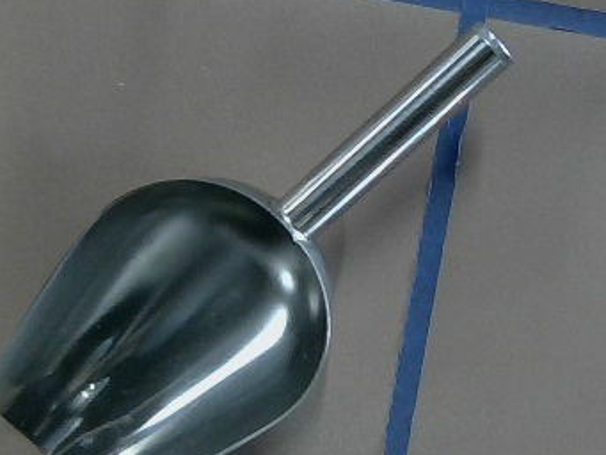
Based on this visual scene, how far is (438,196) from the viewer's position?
1.058 feet

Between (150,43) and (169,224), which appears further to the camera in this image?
(150,43)

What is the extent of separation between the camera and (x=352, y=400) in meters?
0.33

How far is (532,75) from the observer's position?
316 mm

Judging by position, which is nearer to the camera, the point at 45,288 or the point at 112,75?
the point at 45,288

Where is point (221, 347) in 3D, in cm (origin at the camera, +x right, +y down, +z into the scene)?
(-3.0, 4.4, 30.8)

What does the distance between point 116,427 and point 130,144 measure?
109mm

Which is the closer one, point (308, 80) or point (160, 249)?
point (160, 249)

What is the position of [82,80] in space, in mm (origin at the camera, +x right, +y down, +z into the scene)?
(-87, -58, 334)

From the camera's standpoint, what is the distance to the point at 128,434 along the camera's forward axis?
0.32 metres

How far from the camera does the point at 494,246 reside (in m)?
0.32

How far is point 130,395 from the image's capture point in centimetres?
31.7

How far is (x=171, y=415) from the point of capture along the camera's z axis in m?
0.32

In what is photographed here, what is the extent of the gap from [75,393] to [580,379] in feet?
0.64

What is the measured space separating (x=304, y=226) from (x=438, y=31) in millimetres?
99

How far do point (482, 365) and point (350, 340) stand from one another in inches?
2.11

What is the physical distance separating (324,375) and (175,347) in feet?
0.20

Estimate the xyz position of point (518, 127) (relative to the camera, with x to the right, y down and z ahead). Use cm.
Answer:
(8.5, -4.0, 31.8)

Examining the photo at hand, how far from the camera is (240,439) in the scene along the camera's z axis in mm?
307

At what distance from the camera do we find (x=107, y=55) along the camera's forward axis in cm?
33.2

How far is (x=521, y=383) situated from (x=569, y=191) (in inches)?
3.12
